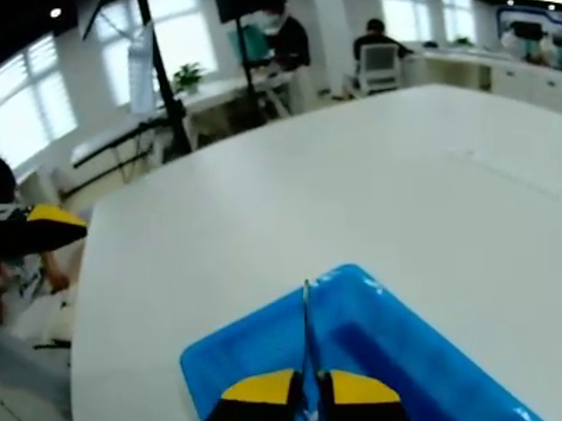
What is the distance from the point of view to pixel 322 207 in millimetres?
348

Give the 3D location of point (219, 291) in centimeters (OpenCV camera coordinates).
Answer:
(-5.9, 7.5, 26.5)

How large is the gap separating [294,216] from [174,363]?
21.1cm

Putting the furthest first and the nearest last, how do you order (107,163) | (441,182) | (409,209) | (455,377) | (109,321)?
(107,163), (441,182), (409,209), (109,321), (455,377)

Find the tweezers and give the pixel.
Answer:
(305, 323)

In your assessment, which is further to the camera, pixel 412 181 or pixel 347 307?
pixel 412 181

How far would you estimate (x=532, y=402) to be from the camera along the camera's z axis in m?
0.103

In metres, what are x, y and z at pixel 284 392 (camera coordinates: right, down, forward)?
(0.000, 0.056, 0.079)

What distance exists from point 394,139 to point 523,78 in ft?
7.292

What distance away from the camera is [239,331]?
15.9 cm

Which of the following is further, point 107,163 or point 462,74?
point 107,163

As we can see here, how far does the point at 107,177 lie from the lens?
3.688 metres

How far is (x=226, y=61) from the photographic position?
148.75 inches

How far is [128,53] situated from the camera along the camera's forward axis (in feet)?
2.554

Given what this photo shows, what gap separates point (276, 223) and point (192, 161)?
14.40 inches

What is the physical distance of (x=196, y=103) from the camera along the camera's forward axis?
1.898 metres

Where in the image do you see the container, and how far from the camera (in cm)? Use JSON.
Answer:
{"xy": [430, 380], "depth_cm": 12.7}

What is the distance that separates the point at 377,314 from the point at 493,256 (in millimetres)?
149

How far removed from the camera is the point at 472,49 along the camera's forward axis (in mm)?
3673
